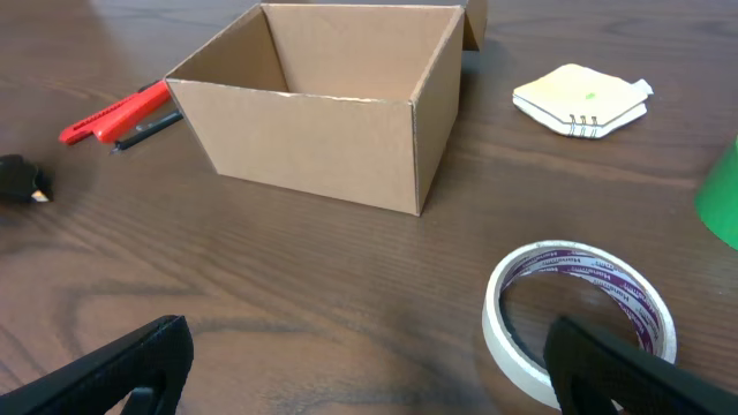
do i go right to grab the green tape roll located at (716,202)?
yes

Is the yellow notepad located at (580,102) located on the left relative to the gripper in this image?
no

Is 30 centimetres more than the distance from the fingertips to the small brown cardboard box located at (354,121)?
yes

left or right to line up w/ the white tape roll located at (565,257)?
right

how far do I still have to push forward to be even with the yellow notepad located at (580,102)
0.258 metres

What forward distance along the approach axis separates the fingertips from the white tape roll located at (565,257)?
0.121 metres

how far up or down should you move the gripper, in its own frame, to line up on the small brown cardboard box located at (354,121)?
up 0.023 metres

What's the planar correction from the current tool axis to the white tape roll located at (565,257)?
right 0.120 metres / down 0.051 metres

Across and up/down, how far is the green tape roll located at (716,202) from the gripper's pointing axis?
right 0.223 metres / down 0.025 metres

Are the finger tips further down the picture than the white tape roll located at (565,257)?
yes

